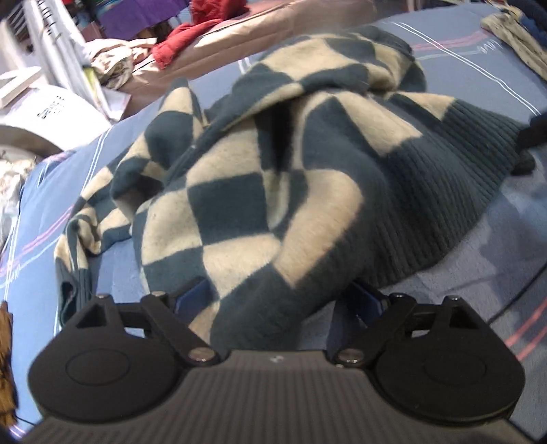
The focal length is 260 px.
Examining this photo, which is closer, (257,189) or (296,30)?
(257,189)

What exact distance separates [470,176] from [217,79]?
15.23 inches

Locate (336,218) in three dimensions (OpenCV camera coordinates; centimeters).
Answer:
(2.4, 0.0, 10.0)

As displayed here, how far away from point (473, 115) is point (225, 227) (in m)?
0.21

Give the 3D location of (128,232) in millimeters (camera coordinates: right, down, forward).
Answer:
(-149, 14, 227)

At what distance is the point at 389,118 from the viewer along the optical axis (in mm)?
136

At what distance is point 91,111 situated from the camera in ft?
2.43

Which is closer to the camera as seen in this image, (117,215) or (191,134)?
(191,134)

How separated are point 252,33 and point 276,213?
99.4 centimetres

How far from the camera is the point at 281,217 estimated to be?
168 mm

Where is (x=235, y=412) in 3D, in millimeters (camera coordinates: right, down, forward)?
(-8, 40, 41)

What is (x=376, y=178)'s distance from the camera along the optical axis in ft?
0.39

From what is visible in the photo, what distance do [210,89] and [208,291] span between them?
0.34 m

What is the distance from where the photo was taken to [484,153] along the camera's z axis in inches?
5.43

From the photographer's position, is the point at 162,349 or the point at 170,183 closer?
the point at 162,349

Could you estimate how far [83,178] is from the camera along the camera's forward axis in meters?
0.34

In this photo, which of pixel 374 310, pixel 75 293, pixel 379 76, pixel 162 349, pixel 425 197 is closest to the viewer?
pixel 162 349

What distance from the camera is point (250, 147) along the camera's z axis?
15.6 centimetres

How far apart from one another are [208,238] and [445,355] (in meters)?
0.15

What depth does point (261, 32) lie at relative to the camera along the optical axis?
824mm

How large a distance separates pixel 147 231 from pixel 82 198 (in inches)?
7.05

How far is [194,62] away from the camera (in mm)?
860

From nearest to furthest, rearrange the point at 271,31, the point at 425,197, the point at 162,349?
the point at 162,349 → the point at 425,197 → the point at 271,31
